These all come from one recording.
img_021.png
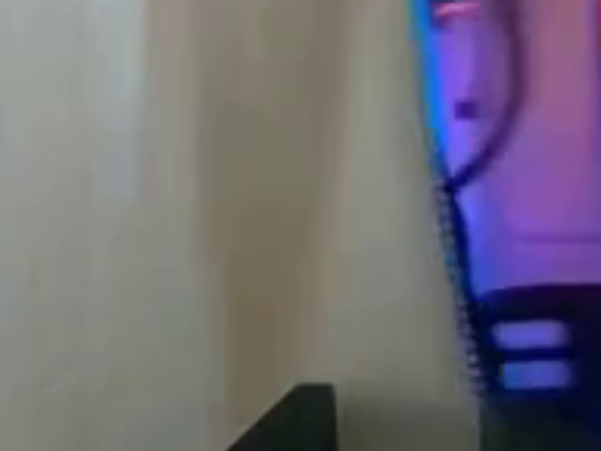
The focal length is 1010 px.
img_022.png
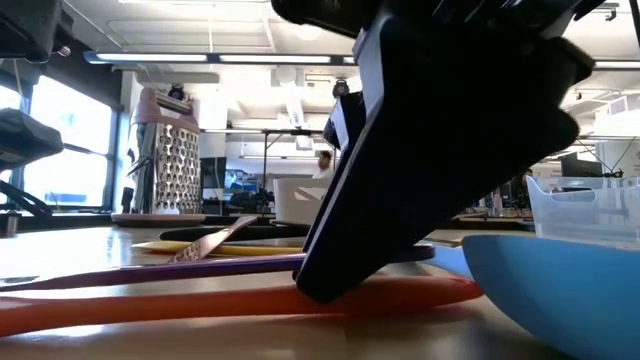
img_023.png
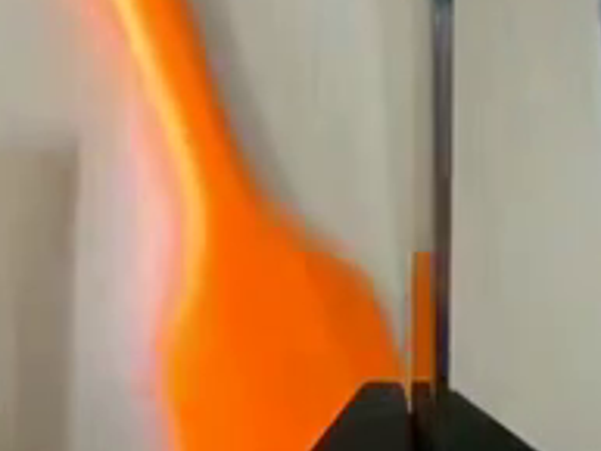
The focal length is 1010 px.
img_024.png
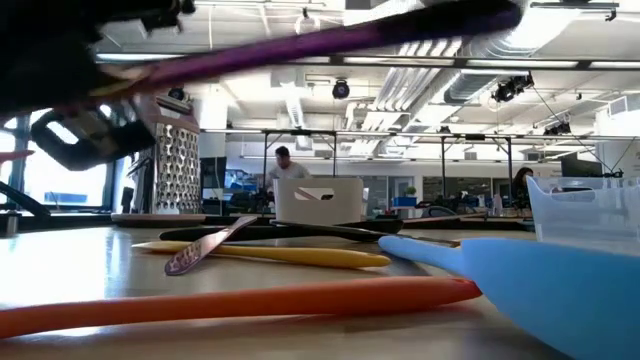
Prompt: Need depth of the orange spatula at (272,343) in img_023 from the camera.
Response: It's 0.150 meters away.

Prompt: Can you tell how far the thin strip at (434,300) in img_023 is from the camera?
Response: The depth is 0.172 meters.

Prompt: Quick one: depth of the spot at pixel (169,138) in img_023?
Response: Maybe 0.151 meters.

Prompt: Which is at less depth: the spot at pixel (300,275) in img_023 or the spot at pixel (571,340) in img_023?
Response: Closer: the spot at pixel (300,275) in img_023

